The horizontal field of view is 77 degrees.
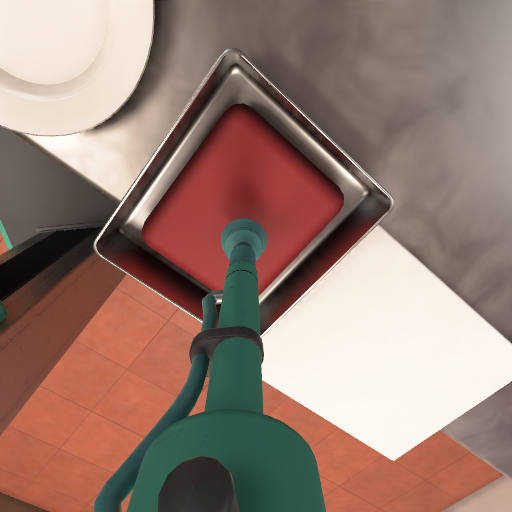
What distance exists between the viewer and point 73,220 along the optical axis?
0.903m

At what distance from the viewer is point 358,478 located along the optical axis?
1789mm

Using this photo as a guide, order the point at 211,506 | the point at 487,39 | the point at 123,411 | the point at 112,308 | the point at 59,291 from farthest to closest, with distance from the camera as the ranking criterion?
the point at 123,411
the point at 112,308
the point at 59,291
the point at 487,39
the point at 211,506

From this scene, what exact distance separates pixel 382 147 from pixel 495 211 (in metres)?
0.125

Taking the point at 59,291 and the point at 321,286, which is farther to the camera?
the point at 59,291

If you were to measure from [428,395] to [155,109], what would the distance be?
0.415 metres

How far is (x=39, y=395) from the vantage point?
1515 mm

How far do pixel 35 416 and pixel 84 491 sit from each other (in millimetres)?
601

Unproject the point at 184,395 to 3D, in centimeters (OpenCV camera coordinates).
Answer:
(-2.3, 4.4, 10.2)

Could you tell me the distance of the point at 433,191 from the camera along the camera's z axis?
28.6cm

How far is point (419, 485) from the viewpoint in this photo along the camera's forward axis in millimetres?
1820

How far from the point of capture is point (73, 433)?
1621mm

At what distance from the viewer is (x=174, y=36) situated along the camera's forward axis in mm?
237

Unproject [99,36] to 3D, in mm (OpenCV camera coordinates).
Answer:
(-113, -158, 233)

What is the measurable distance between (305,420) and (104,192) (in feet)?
5.330

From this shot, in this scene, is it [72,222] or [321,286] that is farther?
[72,222]

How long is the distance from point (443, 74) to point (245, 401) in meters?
0.282

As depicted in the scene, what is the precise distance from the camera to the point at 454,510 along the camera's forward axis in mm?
1874

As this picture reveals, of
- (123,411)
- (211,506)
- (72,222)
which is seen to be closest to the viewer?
(211,506)

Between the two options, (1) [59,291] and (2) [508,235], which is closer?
(2) [508,235]

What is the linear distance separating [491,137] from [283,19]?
0.194m

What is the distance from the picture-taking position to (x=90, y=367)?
1451 millimetres

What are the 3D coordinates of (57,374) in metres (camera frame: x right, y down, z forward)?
(-0.902, 0.539, 1.465)
